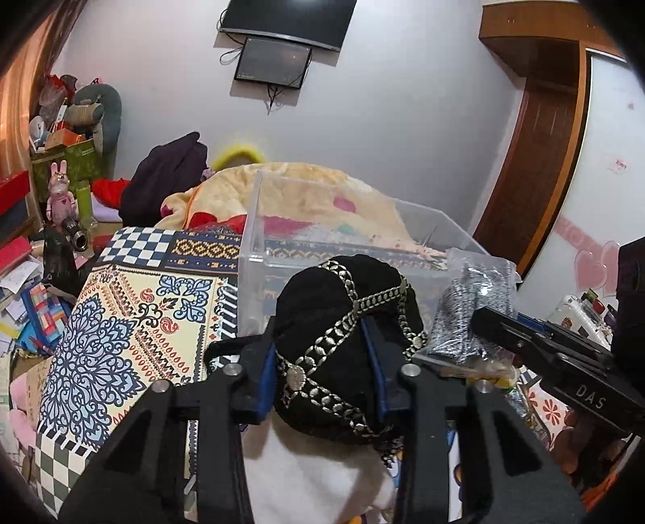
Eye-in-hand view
What's the z-distance of the surface at (455, 219) from the camera? Give it in m. Return JSON. Answer: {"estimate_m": 2.10}
what is distance between the surface at (472, 323) and the surface at (453, 129)
Give it in m. Return JSON. Answer: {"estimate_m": 2.03}
depth from camera for the surface at (355, 261)
Give it in m. Return JSON. Answer: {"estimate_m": 0.12}
For the surface at (223, 130) and the surface at (453, 129), whose distance to the camera is larger? Return JSON. Answer: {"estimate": "surface at (453, 129)"}
Give the depth of the surface at (385, 177) relative to the camera. Give it in m. Return JSON. Answer: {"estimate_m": 1.72}
From this vantage point, how far off is the surface at (173, 283)? Give it in m. Return JSON. Answer: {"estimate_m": 0.20}
